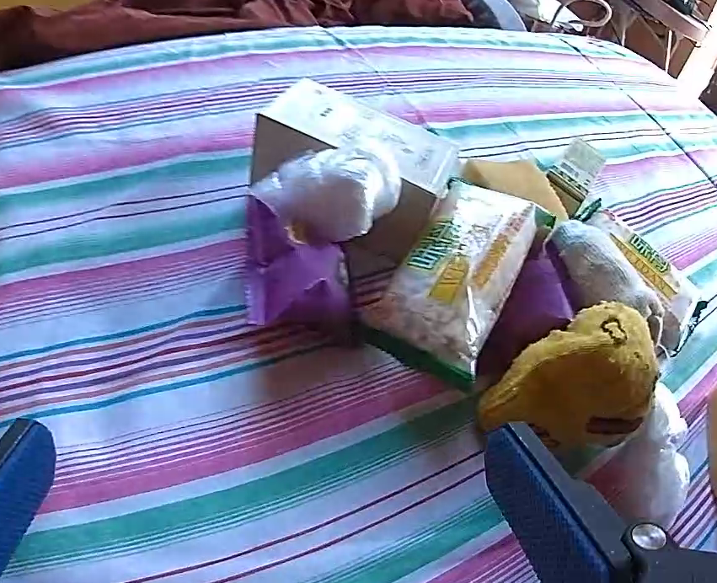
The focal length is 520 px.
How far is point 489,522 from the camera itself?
191mm

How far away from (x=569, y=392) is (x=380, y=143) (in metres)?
0.14

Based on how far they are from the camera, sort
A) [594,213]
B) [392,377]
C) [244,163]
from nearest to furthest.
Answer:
[392,377]
[244,163]
[594,213]

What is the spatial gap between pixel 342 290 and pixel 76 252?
0.420 ft

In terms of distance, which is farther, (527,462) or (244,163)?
(244,163)

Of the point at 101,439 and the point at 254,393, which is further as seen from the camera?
the point at 254,393

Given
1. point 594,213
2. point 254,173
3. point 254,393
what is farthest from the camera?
point 594,213

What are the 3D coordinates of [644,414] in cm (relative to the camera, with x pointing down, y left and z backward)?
(5.1, -12.3, -19.0)

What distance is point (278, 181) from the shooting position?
21.8cm

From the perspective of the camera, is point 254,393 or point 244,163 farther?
point 244,163

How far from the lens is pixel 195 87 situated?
0.32 m

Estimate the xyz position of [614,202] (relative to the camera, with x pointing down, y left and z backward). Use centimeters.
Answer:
(-6.5, -20.1, -36.1)

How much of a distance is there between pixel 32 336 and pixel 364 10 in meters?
0.59

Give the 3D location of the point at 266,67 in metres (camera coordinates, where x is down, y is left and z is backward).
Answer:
(-0.167, 0.064, -0.356)

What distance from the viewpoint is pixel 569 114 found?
43.3 centimetres

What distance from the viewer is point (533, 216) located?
240 mm

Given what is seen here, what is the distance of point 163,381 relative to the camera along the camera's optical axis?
0.19 m

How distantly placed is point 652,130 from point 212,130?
0.45 metres

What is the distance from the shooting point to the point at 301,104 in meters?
0.25

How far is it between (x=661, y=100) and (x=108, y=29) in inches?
24.58

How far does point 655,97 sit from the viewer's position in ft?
1.78

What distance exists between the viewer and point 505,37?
1.676 feet

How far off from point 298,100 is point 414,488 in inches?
7.61
